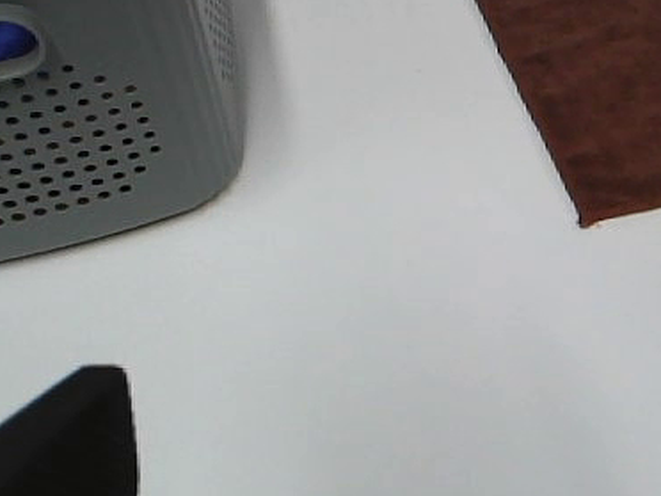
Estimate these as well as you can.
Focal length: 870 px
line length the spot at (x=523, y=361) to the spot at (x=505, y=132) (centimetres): 15
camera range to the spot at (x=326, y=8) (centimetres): 59
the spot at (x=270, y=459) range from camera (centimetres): 40
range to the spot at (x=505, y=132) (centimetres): 50
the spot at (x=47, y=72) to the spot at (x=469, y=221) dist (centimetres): 22
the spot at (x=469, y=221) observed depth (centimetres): 46
